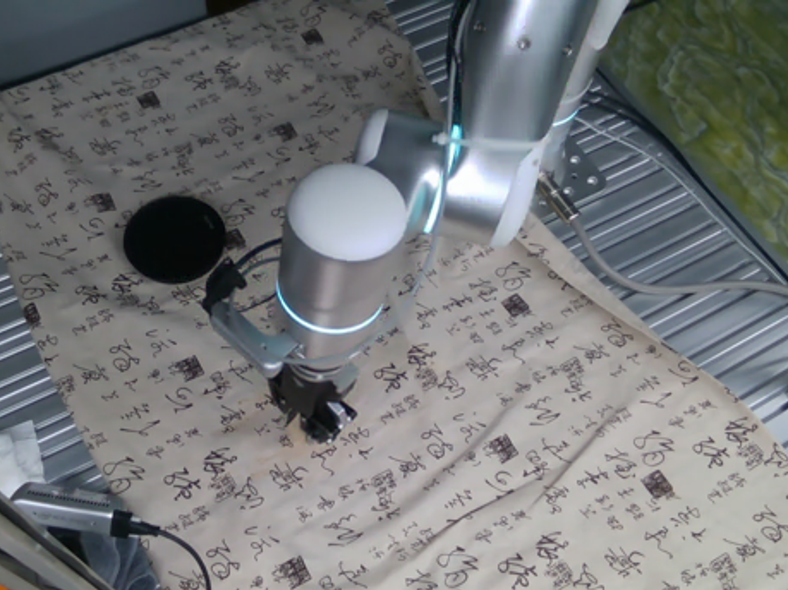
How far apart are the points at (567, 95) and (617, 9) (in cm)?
15.2
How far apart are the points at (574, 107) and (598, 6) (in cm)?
19.4
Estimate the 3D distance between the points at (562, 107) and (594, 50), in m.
0.095
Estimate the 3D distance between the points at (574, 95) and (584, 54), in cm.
7.7
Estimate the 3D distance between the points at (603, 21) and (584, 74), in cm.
10.5
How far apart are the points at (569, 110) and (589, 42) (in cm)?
12.8
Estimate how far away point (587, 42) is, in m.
0.948
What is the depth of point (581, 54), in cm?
96.7
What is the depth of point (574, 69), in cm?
99.0
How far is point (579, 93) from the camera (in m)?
1.043
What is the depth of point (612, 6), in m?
0.883
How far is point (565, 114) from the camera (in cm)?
106.8
